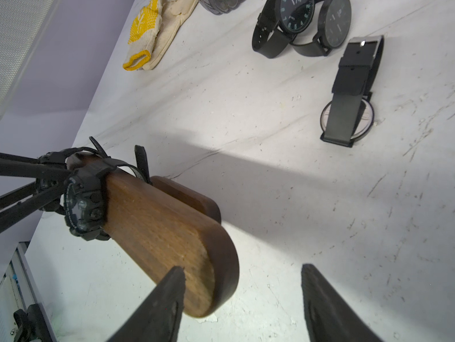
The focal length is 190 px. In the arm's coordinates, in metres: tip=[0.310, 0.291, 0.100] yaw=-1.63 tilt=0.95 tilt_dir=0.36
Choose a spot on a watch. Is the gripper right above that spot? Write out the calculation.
Watch: pixel (335, 14)
Going straight down, the gripper lands at: (290, 263)
Error right in the picture ≈ 0.067 m
Error up in the picture ≈ 0.188 m
Picture right, in the arm's axes = (cos(yaw), sin(yaw)) = (cos(-1.63), sin(-1.63)) = (-0.059, -0.998)
Picture up, in the arm's axes = (-sin(yaw), cos(yaw)) = (0.998, -0.059)
Move = error right × picture right + error up × picture up = 0.067 × (-0.059, -0.998) + 0.188 × (0.998, -0.059) = (0.184, -0.078) m
New position = tip + move = (0.310, 0.291) + (0.184, -0.078) = (0.494, 0.213) m
Length of the move = √(0.184² + (-0.078)²) = 0.200 m
Lined up (within 0.02 m)? 0.200 ≥ 0.02, so no
